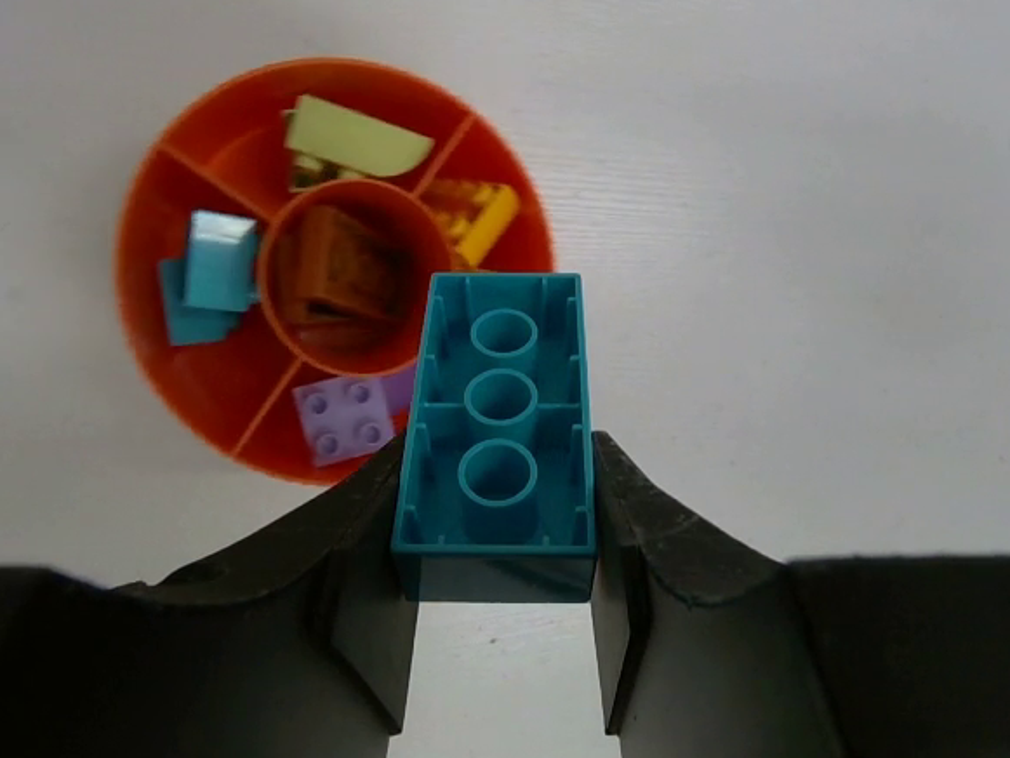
If they were exactly equal in size, which would fill more of the frame: the cyan lego at (487, 407) or the lime green lego at (345, 138)?
Answer:
The cyan lego
Sweeping sideways from the photo's centre, which direction gets you to the edge without ever passing the lime green lego at (345, 138), right or left?
Answer:
Right
